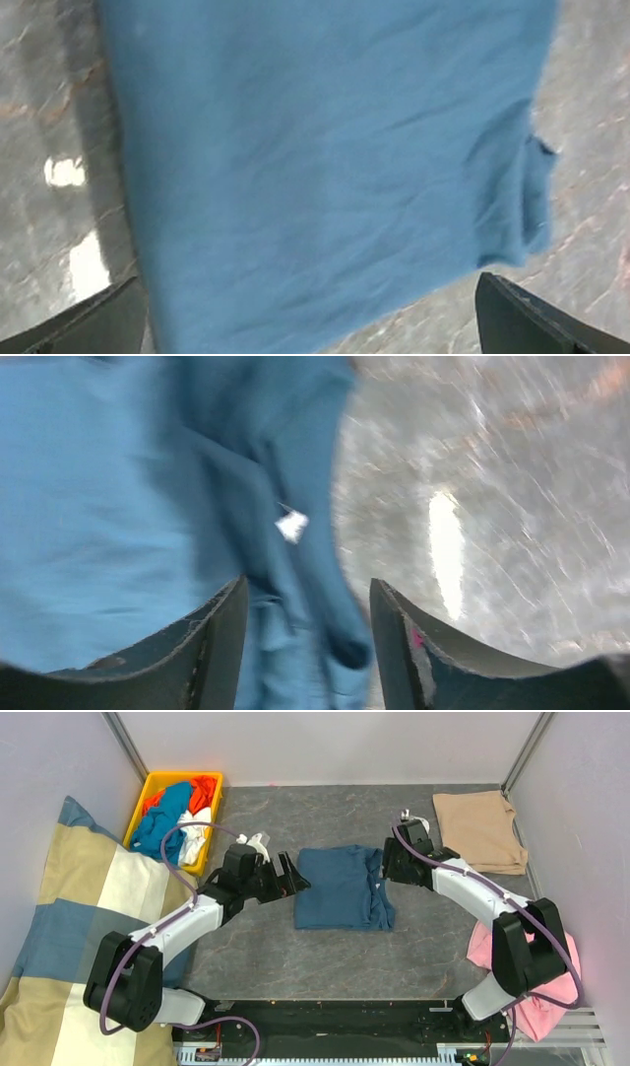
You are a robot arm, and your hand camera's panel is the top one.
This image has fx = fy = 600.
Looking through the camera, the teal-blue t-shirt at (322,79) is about 228 mm away.
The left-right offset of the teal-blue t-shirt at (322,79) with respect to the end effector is 5 mm to the right.
